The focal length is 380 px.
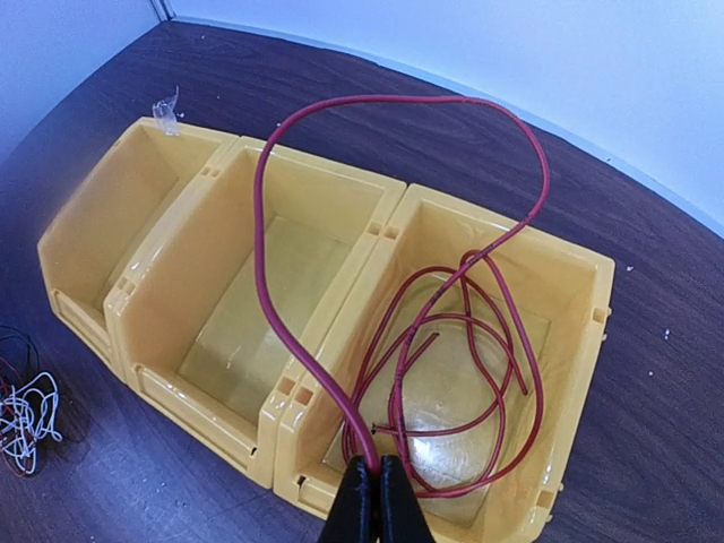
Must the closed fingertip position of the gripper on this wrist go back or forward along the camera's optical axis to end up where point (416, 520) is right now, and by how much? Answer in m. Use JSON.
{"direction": "back", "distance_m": 0.029}

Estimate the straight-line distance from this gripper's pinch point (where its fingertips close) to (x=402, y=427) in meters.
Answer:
0.130

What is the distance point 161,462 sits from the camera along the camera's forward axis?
217mm

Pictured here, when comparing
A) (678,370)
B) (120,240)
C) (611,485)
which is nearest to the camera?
(611,485)

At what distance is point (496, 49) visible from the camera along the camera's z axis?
31.8cm

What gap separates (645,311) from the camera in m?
0.232

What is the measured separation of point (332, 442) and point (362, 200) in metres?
0.147

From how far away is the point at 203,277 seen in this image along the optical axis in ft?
0.789

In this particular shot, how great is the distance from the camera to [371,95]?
359 millimetres

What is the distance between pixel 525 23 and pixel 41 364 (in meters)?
0.543

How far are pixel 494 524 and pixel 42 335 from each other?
399mm

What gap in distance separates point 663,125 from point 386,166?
25.8cm

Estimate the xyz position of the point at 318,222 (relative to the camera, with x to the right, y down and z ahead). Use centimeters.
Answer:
(-3.5, -3.4, 27.5)

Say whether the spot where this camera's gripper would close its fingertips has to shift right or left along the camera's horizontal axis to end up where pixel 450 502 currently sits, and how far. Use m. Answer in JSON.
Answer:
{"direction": "right", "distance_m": 0.047}

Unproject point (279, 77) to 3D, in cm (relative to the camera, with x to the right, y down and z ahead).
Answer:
(-10.1, -22.1, 39.7)

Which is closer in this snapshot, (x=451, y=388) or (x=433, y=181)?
(x=451, y=388)

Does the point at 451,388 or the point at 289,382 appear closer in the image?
the point at 289,382

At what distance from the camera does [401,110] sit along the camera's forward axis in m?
0.347

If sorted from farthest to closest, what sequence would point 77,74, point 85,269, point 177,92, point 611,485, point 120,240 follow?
point 77,74
point 177,92
point 120,240
point 85,269
point 611,485

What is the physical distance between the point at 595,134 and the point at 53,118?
0.783 metres

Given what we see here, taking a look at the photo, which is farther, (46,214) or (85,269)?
(46,214)

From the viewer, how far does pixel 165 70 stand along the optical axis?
45.5cm

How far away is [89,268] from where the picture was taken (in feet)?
0.868

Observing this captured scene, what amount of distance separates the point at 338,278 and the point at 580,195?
0.227 m

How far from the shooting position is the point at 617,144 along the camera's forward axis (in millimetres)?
305

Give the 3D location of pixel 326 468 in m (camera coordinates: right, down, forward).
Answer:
(-0.024, 0.114, 0.199)

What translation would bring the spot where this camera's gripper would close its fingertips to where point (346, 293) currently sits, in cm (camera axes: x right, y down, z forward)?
(-1.1, -4.3, 8.6)
